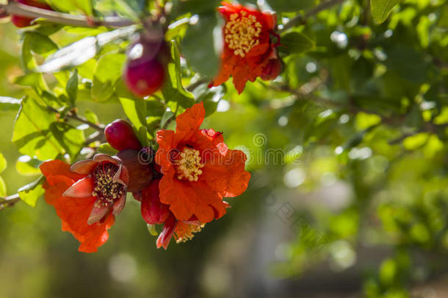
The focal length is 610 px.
spatial distance the green leaf seen at x=83, y=50 to the flower center seen at x=241, y=33: 0.071 m
the point at x=157, y=54 distance from viewpoint: 0.245 m
camera range to the green leaf seen at x=83, y=50: 0.269 m
estimated depth of the dark red bud sheath seen at x=146, y=65: 0.241 m
the orange flower petal seen at x=73, y=207 distance to camera: 0.268 m
camera-to-flower center seen at x=241, y=33 distance: 0.275 m
further back: the red pomegranate flower seen at x=198, y=169 or the point at x=357, y=76: the point at x=357, y=76
